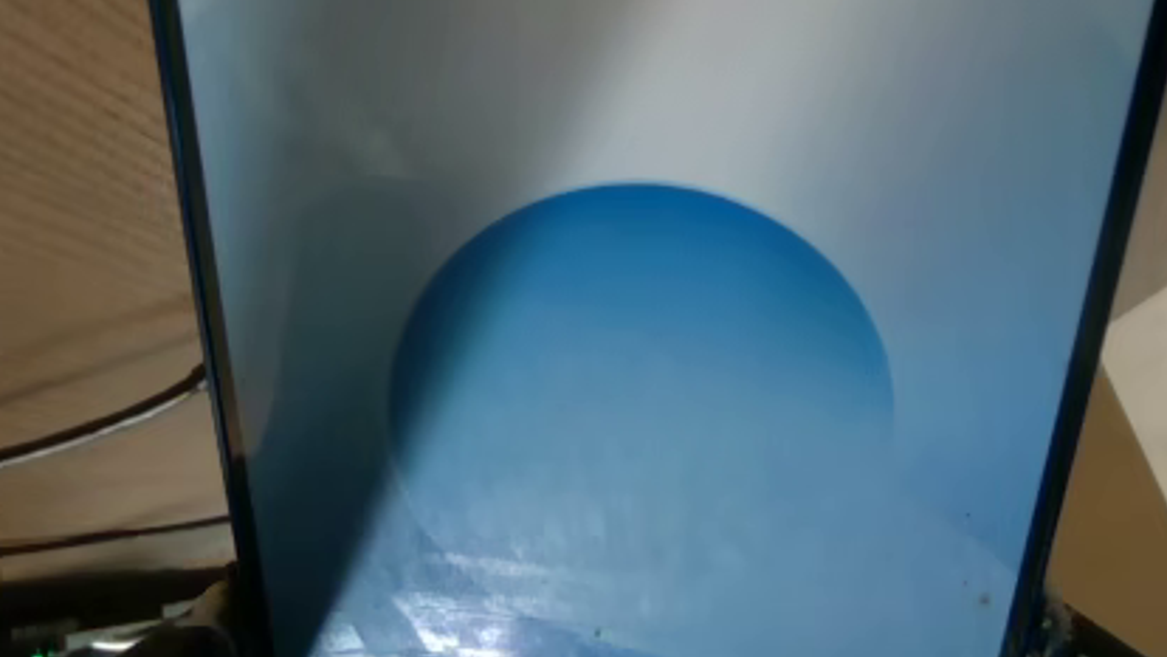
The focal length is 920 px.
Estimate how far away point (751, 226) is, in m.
0.066
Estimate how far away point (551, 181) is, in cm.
6.5
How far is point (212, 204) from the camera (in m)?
0.068
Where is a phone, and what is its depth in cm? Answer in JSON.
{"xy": [663, 97], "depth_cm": 6.2}
